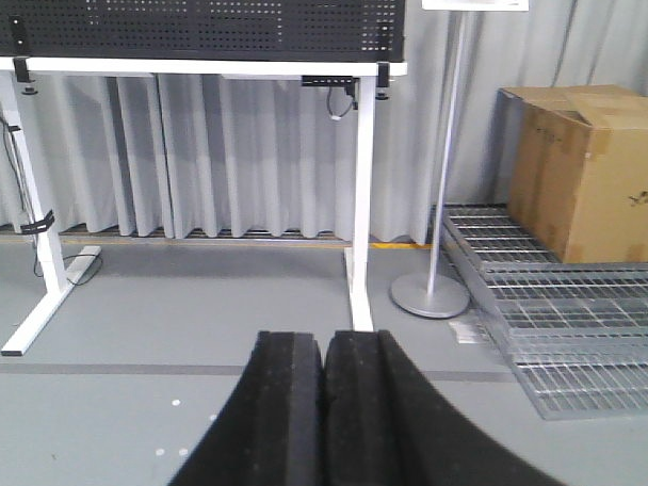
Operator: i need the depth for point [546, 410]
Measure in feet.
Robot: 4.5 feet
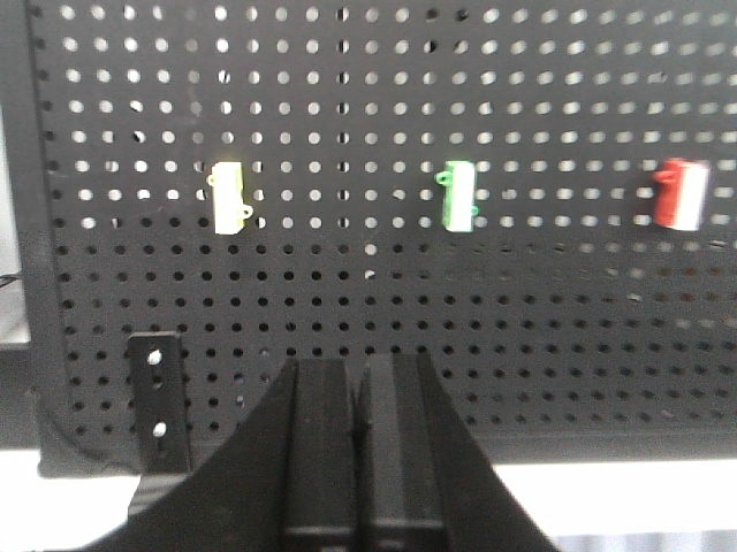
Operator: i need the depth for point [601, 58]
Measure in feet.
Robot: 1.0 feet
